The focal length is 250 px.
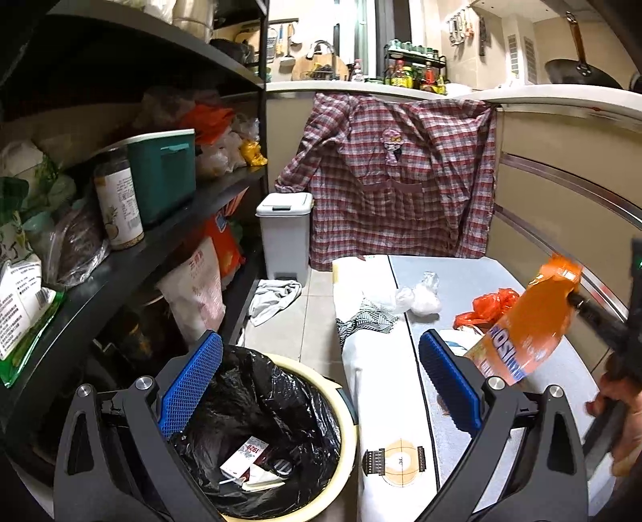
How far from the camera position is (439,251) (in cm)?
95.4

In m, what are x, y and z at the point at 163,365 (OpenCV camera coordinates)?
(-0.389, 0.256, 0.477)

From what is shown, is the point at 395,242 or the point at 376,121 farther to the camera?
the point at 395,242

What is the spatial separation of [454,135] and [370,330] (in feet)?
2.35

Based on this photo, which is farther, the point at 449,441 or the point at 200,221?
the point at 200,221

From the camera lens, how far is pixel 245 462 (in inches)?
14.23

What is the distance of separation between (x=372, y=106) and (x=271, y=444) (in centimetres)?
117.4

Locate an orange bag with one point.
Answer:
(522, 333)

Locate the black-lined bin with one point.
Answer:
(277, 434)

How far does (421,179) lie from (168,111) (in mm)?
865

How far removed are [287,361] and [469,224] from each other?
765 millimetres

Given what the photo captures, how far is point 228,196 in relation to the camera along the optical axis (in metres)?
0.62

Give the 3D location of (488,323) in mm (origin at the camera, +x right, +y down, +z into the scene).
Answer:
(289, 107, 346)

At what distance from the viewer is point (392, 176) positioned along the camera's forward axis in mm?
946

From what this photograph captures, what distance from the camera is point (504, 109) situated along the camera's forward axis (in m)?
0.51

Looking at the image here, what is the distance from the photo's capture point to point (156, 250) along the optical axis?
1.062 ft

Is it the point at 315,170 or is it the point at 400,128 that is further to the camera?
the point at 315,170

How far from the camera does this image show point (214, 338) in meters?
0.10

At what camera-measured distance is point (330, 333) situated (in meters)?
0.80
